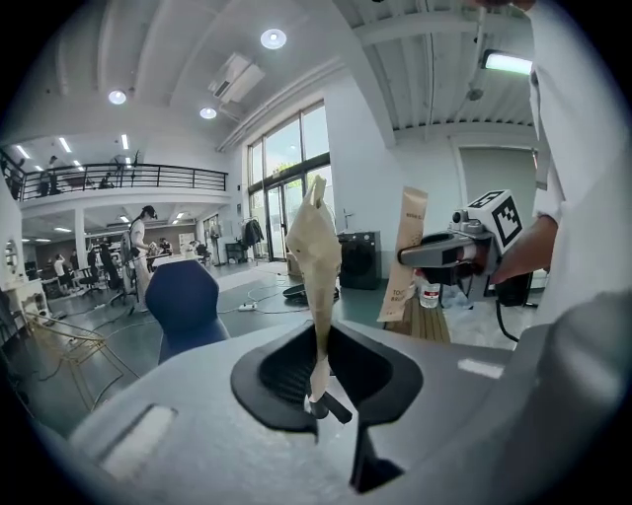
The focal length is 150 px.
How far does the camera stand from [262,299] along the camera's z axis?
2.051 meters

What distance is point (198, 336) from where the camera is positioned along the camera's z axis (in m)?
0.608

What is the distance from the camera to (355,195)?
2.785m

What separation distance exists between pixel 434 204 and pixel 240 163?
239.93 inches

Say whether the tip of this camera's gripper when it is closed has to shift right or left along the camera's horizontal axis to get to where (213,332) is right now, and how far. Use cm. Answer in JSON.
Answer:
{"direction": "left", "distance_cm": 59.0}

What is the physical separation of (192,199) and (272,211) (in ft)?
9.931

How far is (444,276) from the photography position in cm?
20.4

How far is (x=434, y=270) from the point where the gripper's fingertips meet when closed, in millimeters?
212

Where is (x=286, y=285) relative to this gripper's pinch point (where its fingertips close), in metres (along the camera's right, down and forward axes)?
(-0.571, 0.623, 2.476)

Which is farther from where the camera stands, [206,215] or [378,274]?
[206,215]

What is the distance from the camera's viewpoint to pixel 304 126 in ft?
11.436

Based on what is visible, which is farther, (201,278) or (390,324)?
(390,324)

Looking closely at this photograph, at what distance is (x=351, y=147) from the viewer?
266.3 cm

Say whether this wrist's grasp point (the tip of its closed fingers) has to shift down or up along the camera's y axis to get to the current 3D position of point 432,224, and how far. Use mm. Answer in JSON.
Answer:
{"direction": "up", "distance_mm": 448}

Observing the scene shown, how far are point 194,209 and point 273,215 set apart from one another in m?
4.317

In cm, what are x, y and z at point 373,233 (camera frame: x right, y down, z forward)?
(77.1, -20.4, 199.8)

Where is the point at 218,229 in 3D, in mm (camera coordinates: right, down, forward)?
(-4131, -770, 5493)

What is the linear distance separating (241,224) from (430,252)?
18.587 ft

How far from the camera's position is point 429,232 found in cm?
217.7

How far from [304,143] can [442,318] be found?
4659 mm

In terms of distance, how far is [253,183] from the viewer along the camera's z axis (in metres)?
4.968

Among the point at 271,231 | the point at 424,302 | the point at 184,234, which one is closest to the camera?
the point at 424,302

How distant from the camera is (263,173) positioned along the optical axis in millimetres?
4496

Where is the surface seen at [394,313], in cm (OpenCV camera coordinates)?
(12.5, 10.8, 21.8)

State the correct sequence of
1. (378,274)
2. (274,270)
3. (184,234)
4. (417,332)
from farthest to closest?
(184,234) > (274,270) > (378,274) > (417,332)

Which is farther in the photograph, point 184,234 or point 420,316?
point 184,234

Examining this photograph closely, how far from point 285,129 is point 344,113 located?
7.134 feet
